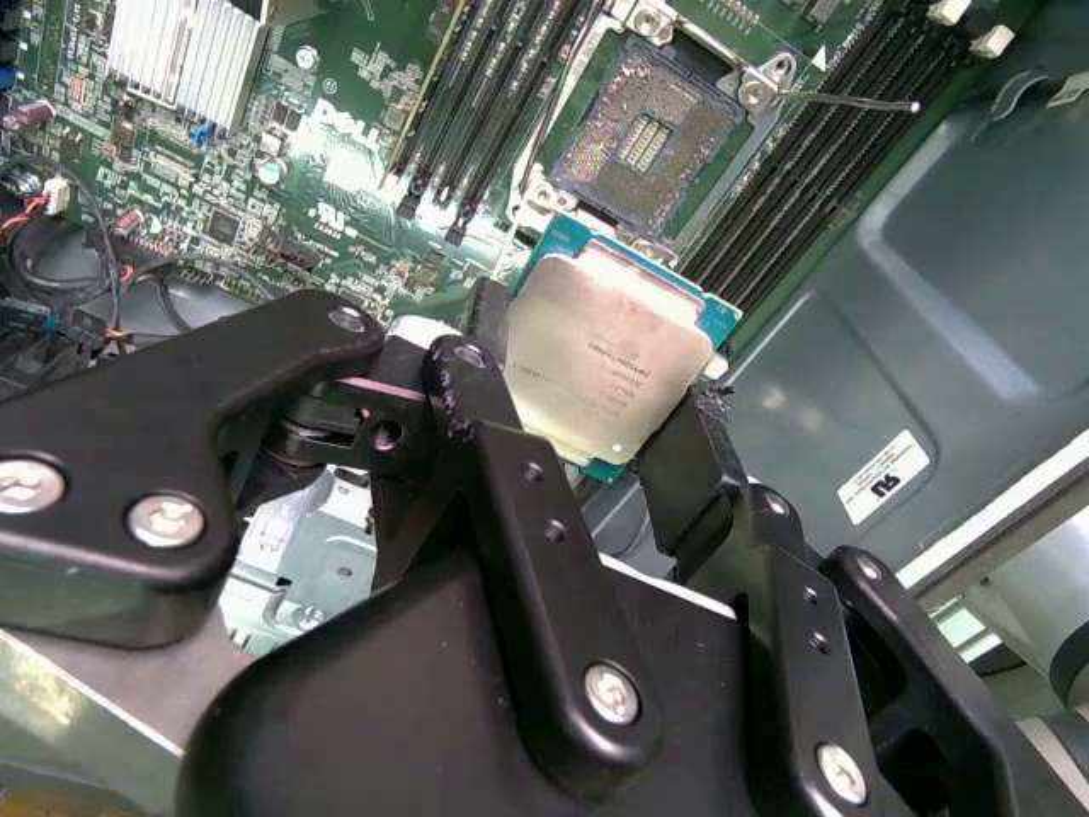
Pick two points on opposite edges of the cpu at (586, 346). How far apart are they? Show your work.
True size ~ 4.2 cm
Opposite edges: (511, 302), (679, 401)
Size in pixels = sqrt((679 - 511)**2 + (401 - 302)**2) = 195 px
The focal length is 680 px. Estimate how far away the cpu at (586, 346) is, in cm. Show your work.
Distance = focal length * true size / size in pixels = 680 * 4.2 / 195 = 14.6 cm
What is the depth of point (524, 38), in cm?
23.3
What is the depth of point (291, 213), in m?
0.273
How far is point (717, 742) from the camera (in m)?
0.072
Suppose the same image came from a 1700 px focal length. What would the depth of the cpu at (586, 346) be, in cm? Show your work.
Distance = focal length * true size / size in pixels = 1700 * 4.2 / 195 = 36.6 cm
